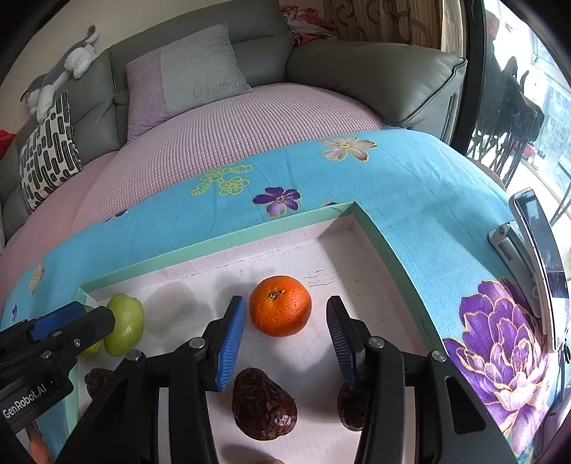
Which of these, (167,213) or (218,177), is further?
(218,177)

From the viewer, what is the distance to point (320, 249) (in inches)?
6.85

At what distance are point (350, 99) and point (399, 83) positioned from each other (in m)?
0.127

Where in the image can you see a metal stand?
[516,262]

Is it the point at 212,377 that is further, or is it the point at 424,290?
the point at 424,290

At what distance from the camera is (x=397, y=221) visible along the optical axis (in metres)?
0.181

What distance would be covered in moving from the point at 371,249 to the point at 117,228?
30.5 cm

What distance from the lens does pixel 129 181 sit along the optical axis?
316 mm

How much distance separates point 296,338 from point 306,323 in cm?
1.2

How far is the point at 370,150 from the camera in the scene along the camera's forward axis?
0.845 feet

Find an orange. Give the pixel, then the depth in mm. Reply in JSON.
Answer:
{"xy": [280, 305], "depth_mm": 118}

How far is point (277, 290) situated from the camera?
0.123 meters

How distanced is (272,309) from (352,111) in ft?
1.341

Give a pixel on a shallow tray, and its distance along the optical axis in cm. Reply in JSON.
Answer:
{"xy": [201, 249], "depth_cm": 16.3}

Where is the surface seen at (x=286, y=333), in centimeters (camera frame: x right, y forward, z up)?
(0.1, 12.0, -5.1)

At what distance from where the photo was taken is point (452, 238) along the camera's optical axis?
15.8 cm

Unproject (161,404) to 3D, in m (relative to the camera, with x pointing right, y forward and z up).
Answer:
(-0.089, 0.108, -0.115)

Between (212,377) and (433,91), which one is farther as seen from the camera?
(433,91)

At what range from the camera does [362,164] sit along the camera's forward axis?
0.239 metres

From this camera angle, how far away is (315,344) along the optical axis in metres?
0.129
